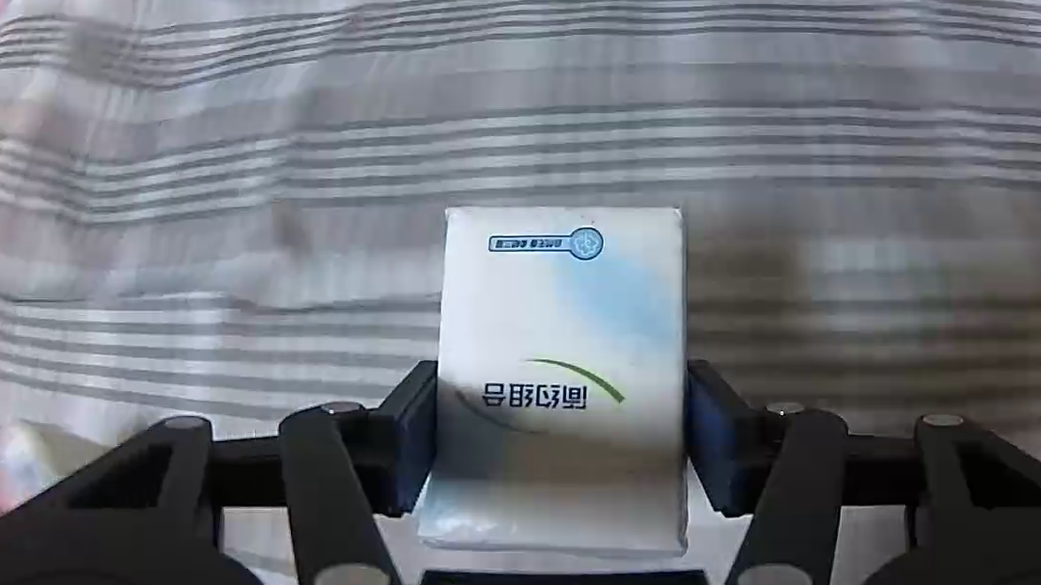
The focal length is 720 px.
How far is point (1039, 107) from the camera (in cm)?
26.5
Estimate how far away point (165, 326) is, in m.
0.269
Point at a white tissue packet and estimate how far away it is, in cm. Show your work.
Pixel: (564, 337)
Endpoints: (437, 381), (684, 384)
Span in pixels = √((684 − 437)² + (384 − 381)²) = 247 px
Actual span ≈ 4.3 cm
Depth = focal length × actual span ÷ span in pixels = 720 × 4.3 ÷ 247 = 12.5 cm
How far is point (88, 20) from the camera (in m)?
0.380
